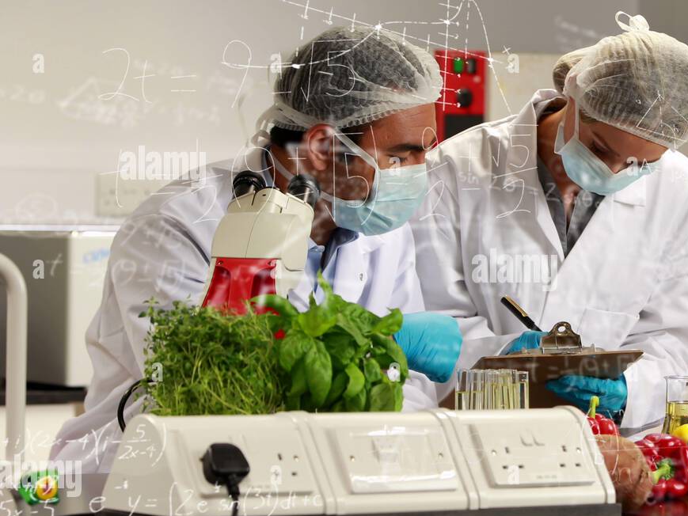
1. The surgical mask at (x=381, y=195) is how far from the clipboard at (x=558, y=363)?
Just about 0.38 metres.
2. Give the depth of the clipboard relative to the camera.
The camera is 2.44 metres from the clipboard.
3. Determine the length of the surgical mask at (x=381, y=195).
0.21 metres or so.
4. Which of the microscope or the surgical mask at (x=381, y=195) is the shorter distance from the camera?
The microscope is in front.
